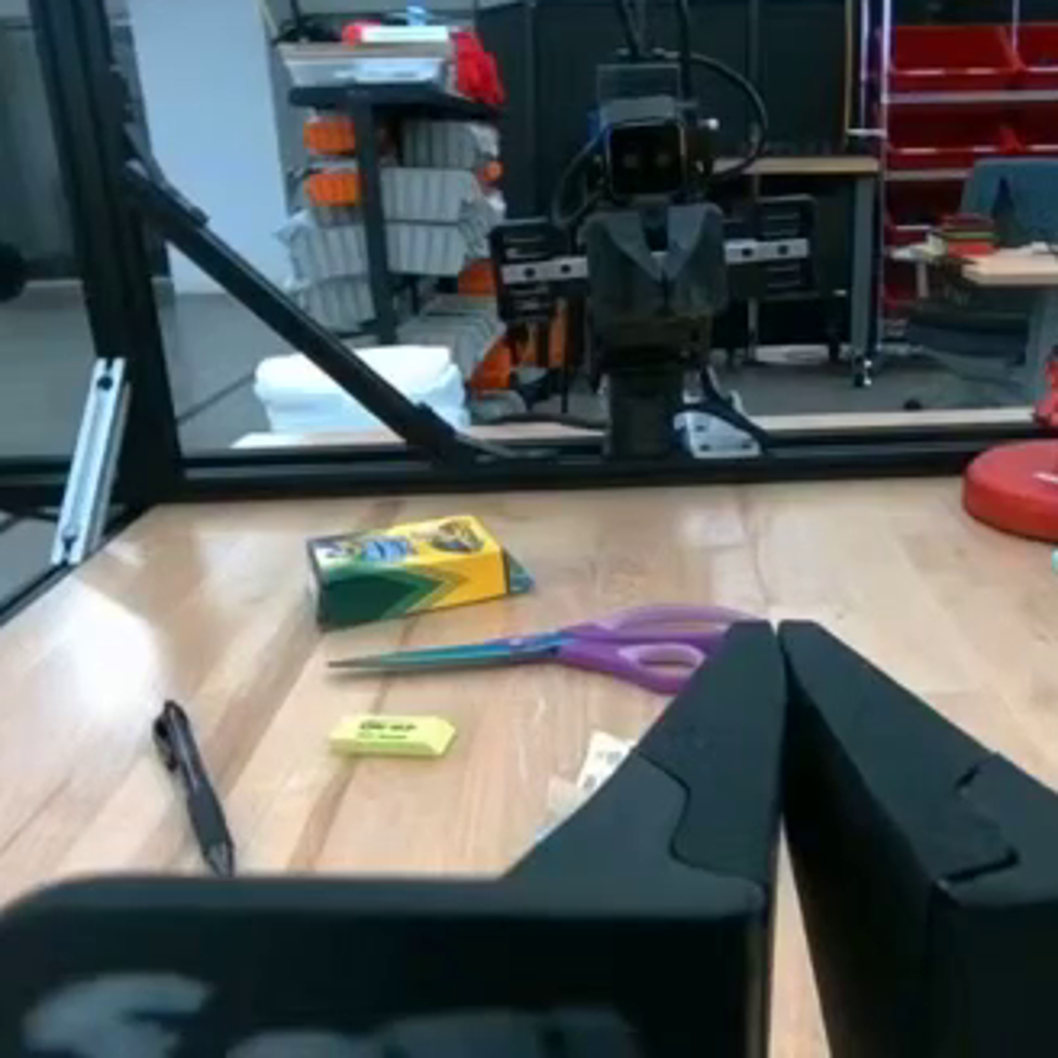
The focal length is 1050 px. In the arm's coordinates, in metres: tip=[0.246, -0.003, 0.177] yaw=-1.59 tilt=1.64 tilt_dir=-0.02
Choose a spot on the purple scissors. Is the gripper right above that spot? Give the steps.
Purple scissors: pixel (646, 643)
Where the gripper would land: below the picture
Gap right in the picture ≈ -0.030 m
Gap up in the picture ≈ 0.375 m
Picture right, in the arm's axes = (cos(yaw), sin(yaw)) = (cos(-1.59), sin(-1.59)) = (-0.019, -1.000)
Picture up, in the arm's axes = (-sin(yaw), cos(yaw)) = (1.000, -0.019)
Move = gap right × picture right + gap up × picture up = -0.030 × (-0.019, -1.000) + 0.375 × (1.000, -0.019) = (0.376, 0.023) m
New position = tip + move = (0.246, -0.003) + (0.376, 0.023) = (0.622, 0.020) m
Distance to move = √(0.376² + 0.023²) = 0.377 m
Lined up (within 0.02 m)? 0.377 ≥ 0.02, so no
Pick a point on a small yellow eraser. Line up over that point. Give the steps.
Small yellow eraser: pixel (366, 733)
Where the gripper would land: below the picture
Gap right in the picture ≈ -0.149 m
Gap up in the picture ≈ 0.297 m
Picture right, in the arm's axes = (cos(yaw), sin(yaw)) = (cos(-1.59), sin(-1.59)) = (-0.019, -1.000)
Picture up, in the arm's axes = (-sin(yaw), cos(yaw)) = (1.000, -0.019)
Move = gap right × picture right + gap up × picture up = -0.149 × (-0.019, -1.000) + 0.297 × (1.000, -0.019) = (0.300, 0.143) m
New position = tip + move = (0.246, -0.003) + (0.300, 0.143) = (0.546, 0.140) m
Distance to move = √(0.300² + 0.143²) = 0.332 m
Lined up before moving (within 0.02 m)? 0.332 ≥ 0.02, so no
